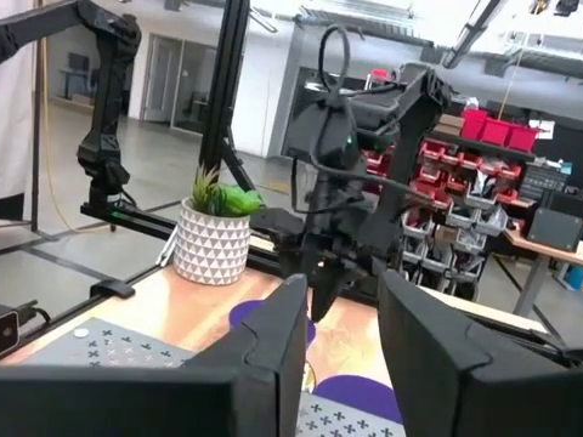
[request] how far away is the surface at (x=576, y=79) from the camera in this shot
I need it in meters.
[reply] Somewhere near 4.36 meters.
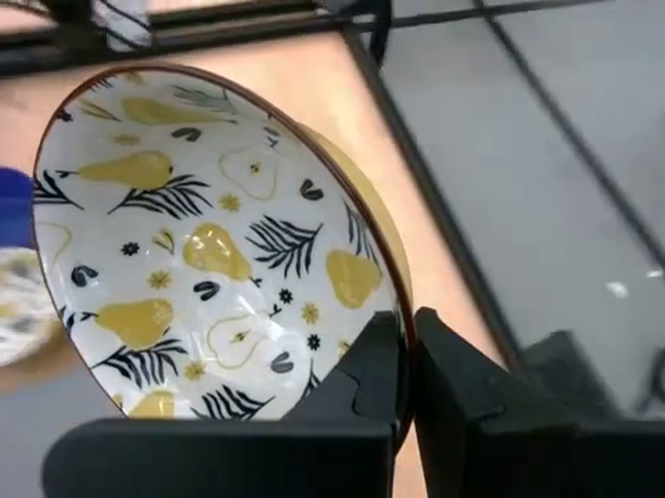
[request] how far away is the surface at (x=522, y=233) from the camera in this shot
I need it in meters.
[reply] Somewhere near 1.59 meters.
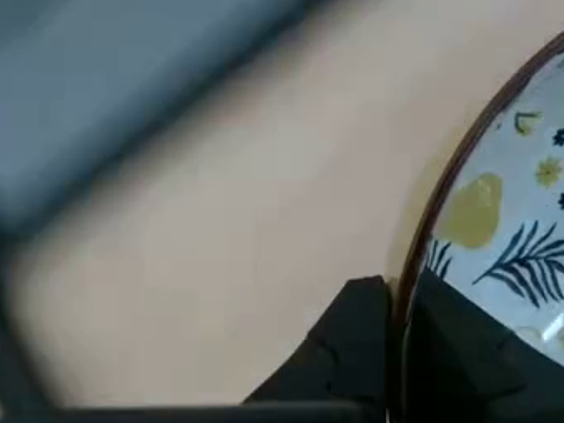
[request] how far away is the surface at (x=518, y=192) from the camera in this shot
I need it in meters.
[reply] Somewhere near 0.13 meters.
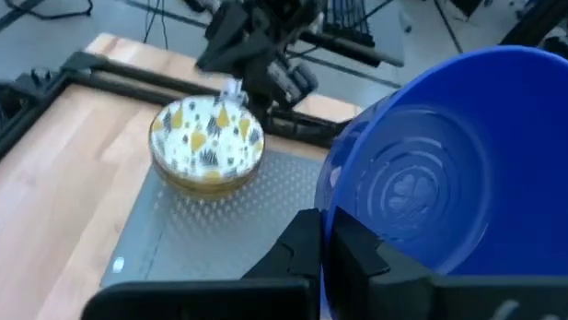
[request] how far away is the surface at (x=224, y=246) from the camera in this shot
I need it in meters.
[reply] Somewhere near 0.33 meters.
